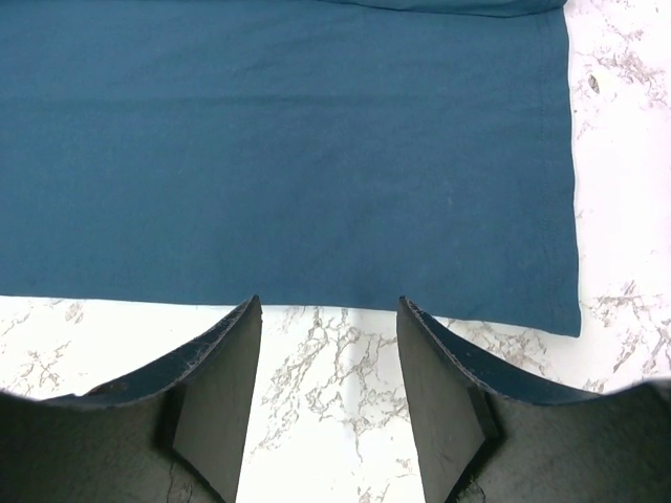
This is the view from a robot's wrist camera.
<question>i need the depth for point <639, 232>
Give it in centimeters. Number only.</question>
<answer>24.2</answer>
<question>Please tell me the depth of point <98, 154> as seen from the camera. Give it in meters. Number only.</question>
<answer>0.282</answer>
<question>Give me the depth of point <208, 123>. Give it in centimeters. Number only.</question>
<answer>28.2</answer>
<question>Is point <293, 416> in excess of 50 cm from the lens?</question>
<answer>no</answer>
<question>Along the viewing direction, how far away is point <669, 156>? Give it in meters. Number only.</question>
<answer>0.252</answer>
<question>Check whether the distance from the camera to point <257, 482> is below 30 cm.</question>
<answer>yes</answer>
